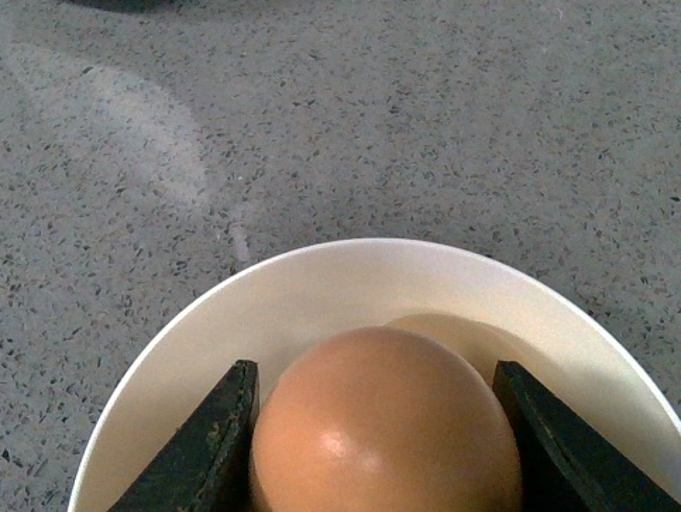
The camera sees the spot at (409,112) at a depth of 23.2 centimetres.
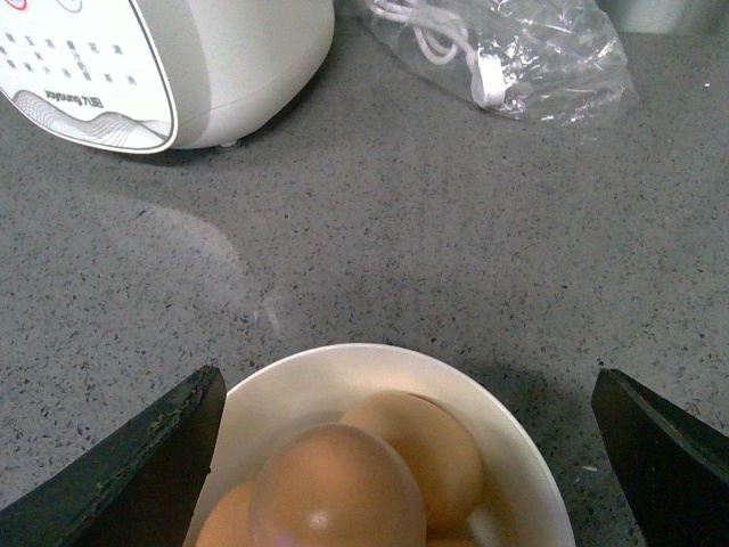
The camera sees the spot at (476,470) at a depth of 14.2 centimetres.
